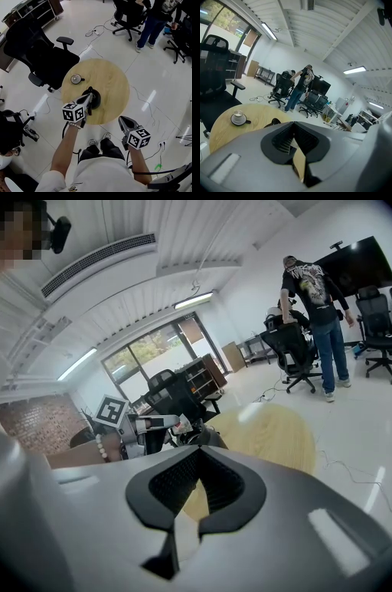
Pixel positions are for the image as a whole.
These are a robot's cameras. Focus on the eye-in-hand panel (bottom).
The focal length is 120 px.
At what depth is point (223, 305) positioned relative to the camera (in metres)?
3.246

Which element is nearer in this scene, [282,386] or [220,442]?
[220,442]

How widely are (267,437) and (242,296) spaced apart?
3795mm

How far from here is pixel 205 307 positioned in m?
3.458

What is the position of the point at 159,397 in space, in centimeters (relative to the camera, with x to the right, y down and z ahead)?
(-39.2, 2.1, 122.8)

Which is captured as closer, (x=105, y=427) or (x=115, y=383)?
(x=105, y=427)

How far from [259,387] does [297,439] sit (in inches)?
82.47

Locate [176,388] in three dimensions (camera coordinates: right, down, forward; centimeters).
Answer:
(-21.6, -8.0, 127.1)

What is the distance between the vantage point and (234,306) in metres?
2.937

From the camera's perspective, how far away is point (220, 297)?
124.24 inches

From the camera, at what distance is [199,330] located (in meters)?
3.803

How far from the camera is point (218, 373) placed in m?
2.765

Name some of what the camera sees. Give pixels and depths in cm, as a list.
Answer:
- tea bag (181, 424): 29.2 cm
- teapot (208, 439): 29.9 cm

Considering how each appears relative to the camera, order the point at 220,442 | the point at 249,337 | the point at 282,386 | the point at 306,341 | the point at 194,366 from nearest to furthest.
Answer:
the point at 220,442 → the point at 306,341 → the point at 282,386 → the point at 194,366 → the point at 249,337

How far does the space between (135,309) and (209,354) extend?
2.161m

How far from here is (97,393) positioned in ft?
9.729

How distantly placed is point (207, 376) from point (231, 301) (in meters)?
2.604

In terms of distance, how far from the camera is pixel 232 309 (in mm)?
3090
